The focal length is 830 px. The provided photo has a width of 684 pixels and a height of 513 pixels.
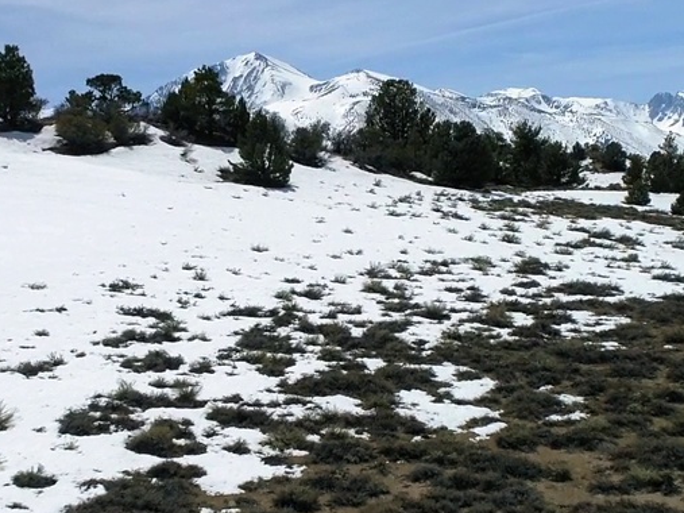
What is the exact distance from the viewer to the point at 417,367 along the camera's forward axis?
16452 millimetres

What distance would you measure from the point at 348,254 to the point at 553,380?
44.9 feet

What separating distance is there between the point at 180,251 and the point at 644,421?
1696 centimetres

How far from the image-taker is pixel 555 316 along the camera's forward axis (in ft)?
68.7

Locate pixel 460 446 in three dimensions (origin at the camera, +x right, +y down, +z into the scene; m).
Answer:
(1.73, 2.80, 12.37)

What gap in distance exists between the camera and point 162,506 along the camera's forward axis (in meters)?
9.99

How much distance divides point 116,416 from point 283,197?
29.4 meters

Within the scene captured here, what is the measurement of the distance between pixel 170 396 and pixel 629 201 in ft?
138

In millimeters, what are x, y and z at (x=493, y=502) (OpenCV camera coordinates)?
(1859, 3069, 10444)

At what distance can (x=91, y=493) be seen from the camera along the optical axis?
10270 millimetres

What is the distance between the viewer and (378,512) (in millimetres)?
10016

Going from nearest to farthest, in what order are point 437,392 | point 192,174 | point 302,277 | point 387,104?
point 437,392, point 302,277, point 192,174, point 387,104

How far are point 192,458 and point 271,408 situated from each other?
2412mm

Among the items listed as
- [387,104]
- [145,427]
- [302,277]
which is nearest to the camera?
[145,427]

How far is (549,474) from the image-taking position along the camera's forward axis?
37.5 ft

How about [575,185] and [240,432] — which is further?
[575,185]

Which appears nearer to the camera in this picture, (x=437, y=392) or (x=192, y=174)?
(x=437, y=392)

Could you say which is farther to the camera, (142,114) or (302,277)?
(142,114)

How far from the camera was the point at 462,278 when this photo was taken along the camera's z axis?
2564 cm

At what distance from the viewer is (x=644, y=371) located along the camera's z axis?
16.4 m

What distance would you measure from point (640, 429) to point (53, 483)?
8745 mm

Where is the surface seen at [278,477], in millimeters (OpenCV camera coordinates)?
(-878, 3000, 11213)

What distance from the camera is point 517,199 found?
162 feet
